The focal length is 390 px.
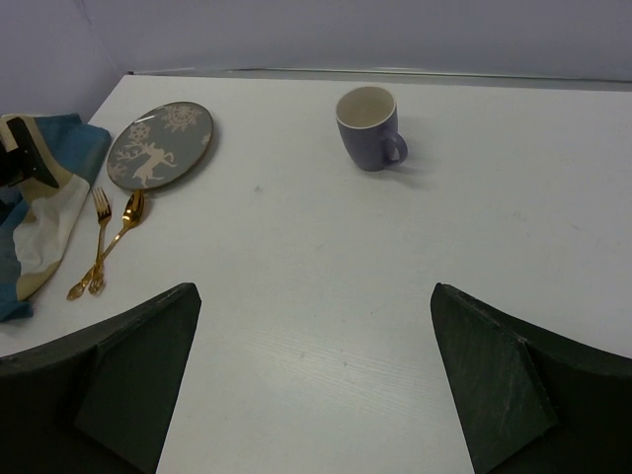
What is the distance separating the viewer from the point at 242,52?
2.538ft

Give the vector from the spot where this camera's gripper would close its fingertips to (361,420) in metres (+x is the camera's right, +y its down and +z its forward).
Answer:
(0.052, 0.175, 0.261)

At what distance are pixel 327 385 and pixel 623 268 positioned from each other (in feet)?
1.16

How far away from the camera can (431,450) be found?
0.38 metres

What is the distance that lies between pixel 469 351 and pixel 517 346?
0.093 feet

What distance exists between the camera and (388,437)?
39.6 centimetres

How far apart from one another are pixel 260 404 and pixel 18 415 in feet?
1.37

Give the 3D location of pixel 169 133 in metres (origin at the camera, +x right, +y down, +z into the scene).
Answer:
(-0.270, -0.192, 0.730)

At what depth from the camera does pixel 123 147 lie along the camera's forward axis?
0.73m

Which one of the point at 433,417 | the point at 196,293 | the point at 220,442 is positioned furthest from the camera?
the point at 220,442

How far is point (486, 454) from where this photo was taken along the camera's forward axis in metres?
0.10

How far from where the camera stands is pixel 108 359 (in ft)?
0.28

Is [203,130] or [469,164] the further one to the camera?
[203,130]

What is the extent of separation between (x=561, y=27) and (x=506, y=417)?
63.7 centimetres

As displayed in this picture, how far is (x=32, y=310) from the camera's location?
1.959 ft

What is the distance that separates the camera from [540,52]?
579mm

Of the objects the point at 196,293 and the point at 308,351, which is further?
the point at 308,351

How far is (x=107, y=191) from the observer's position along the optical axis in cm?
70.1

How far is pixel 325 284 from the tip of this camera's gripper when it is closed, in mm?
354

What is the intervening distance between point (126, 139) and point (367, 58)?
477mm

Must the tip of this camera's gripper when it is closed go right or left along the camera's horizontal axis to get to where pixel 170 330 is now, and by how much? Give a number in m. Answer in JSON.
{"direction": "left", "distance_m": 0.045}

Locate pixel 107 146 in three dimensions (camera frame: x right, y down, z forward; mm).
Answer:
(-407, -176, 764)

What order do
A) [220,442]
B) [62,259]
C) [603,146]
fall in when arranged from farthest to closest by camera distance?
[62,259] → [603,146] → [220,442]

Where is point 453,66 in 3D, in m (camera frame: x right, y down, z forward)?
(0.238, -0.284, 0.650)

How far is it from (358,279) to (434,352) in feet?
0.40

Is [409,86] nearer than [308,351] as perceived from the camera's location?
No

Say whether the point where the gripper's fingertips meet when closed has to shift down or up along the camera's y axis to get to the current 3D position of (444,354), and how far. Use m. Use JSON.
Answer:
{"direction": "down", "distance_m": 0.020}
